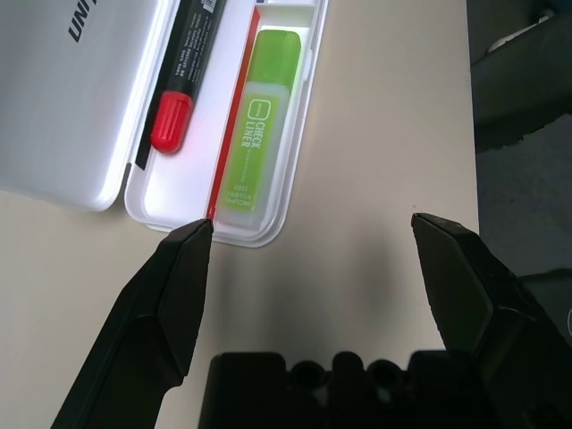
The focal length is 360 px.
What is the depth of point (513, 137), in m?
0.38
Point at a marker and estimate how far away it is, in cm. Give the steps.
Pixel: (180, 94)
Endpoints: (171, 70), (201, 78)
Size in pixels = √((201 − 171)² + (78 − 70)²) = 31 px
Actual size ≈ 1.7 cm
Distance from the camera = focal length × actual size / size in pixels = 360 × 1.7 / 31 = 19.7 cm
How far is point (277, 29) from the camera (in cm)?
20.9
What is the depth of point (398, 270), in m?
0.17
